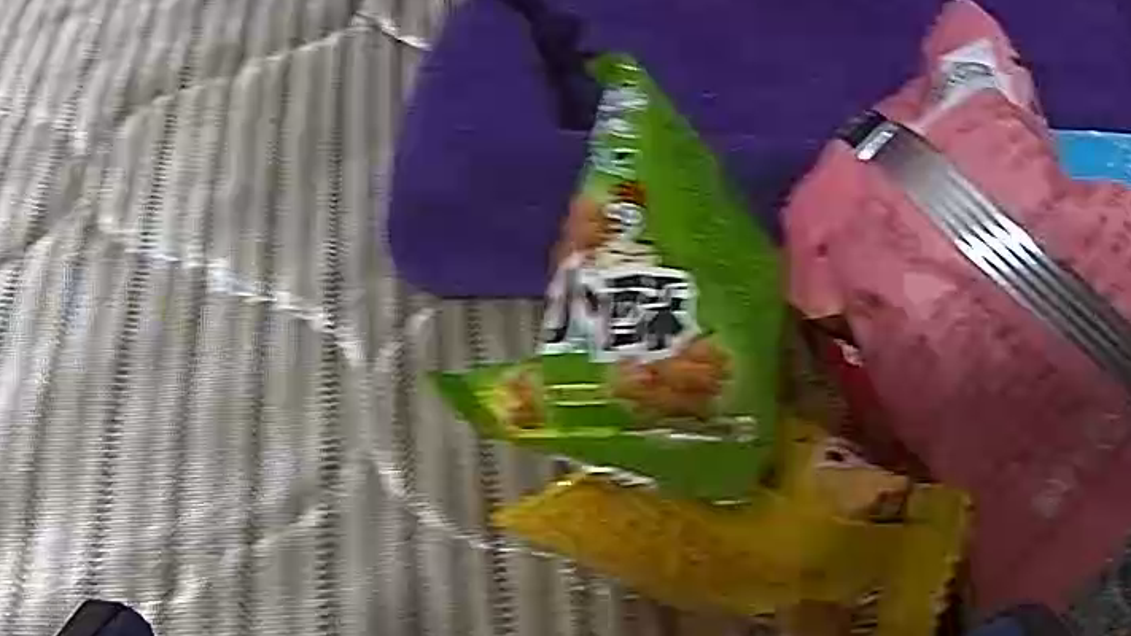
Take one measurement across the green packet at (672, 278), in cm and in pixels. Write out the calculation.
True size ≈ 5.7 cm
Endpoints: (579, 462), (726, 174)
Apparent size = sqrt((726 - 579)^2 + (462 - 174)^2) = 323 px
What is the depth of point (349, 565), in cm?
17.9
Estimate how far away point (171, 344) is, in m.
0.20
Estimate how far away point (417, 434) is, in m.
0.20
